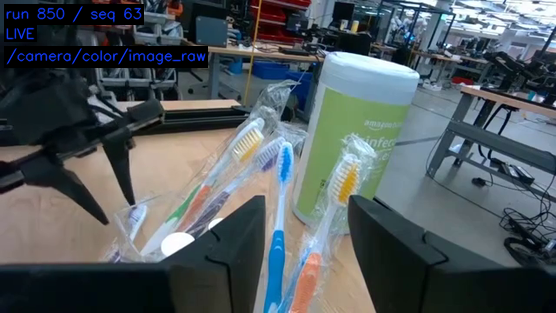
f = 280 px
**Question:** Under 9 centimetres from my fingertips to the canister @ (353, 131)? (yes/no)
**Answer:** no

